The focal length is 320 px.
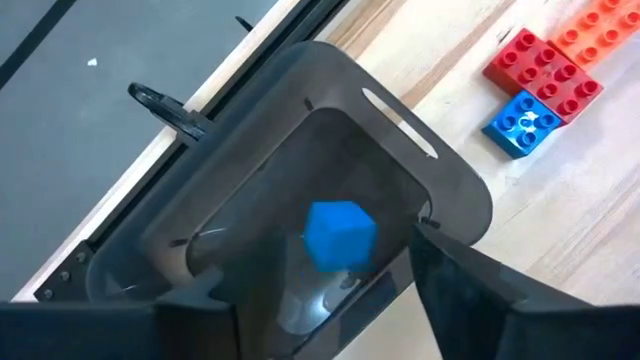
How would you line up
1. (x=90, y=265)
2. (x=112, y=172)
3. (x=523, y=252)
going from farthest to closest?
(x=112, y=172)
(x=90, y=265)
(x=523, y=252)

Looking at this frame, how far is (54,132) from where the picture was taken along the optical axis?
1297 mm

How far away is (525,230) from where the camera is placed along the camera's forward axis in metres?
0.23

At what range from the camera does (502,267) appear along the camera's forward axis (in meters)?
0.07

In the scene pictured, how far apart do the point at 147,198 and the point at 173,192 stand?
2.2 centimetres

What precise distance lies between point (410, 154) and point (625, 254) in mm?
156

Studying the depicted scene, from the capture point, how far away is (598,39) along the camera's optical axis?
0.673ft

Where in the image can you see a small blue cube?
(340, 233)

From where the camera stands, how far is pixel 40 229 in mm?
1279

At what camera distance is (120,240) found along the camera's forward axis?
0.842 feet

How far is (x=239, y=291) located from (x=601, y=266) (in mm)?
258

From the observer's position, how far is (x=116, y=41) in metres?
1.28

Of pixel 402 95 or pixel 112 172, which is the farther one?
pixel 112 172

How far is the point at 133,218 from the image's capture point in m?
0.26

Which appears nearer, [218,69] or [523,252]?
[523,252]

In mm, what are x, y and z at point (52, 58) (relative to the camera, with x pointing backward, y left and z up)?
(-1318, 1109, 511)

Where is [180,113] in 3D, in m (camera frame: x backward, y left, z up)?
(-0.234, 0.103, 0.050)

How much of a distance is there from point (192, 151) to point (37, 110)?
1537 millimetres
